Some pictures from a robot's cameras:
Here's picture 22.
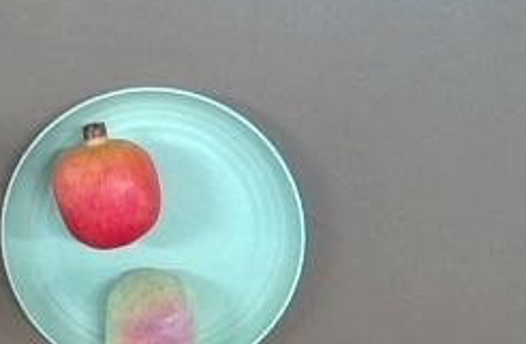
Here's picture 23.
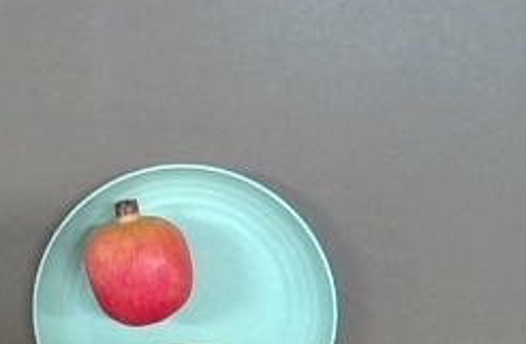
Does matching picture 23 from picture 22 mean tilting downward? No
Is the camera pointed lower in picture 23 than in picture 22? No
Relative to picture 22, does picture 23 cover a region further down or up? Up
